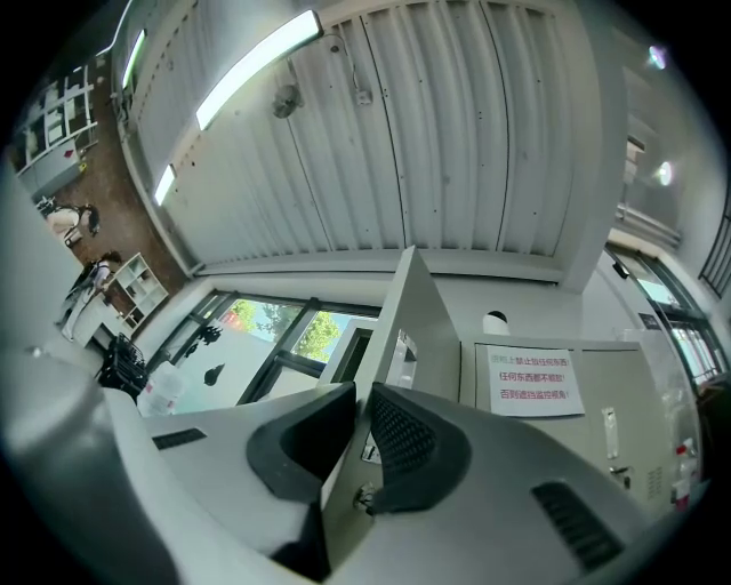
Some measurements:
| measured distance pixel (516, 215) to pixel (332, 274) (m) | 1.53 |
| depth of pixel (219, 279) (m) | 2.40 |
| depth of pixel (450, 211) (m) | 1.09 |
